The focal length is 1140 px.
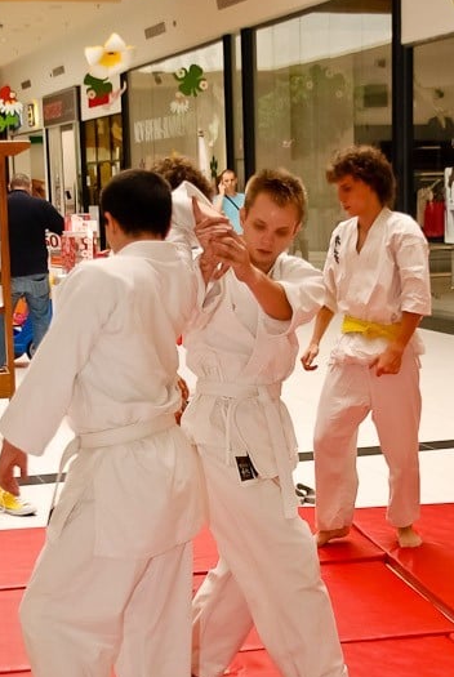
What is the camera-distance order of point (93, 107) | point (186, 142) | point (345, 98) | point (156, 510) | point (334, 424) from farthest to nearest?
point (93, 107), point (186, 142), point (345, 98), point (334, 424), point (156, 510)

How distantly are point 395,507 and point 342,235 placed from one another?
107cm

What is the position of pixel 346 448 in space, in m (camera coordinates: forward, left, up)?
(4.36, -0.46, -0.42)

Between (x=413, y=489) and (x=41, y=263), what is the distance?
5252 millimetres

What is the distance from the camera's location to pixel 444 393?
7.86m

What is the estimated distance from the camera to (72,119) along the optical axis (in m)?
23.1

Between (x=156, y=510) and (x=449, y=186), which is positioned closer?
(x=156, y=510)

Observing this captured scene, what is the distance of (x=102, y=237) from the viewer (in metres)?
16.2

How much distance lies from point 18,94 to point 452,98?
1773 centimetres

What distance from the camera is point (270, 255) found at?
10.2ft

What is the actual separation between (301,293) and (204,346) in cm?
30

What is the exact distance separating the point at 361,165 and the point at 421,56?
7815 millimetres

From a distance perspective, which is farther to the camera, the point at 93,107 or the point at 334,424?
the point at 93,107

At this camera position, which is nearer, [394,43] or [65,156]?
[394,43]

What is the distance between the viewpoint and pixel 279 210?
3033 millimetres

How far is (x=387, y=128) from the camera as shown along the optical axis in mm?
12267

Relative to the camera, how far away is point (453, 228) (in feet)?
37.3

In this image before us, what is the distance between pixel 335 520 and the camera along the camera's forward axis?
438 cm

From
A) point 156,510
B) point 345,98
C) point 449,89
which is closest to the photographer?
point 156,510

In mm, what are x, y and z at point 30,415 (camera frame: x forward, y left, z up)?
(2438, 422, -166)

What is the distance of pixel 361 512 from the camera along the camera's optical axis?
4.90 metres

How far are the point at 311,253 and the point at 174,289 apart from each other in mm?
11934

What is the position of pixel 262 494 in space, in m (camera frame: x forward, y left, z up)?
(2.89, -0.09, -0.40)
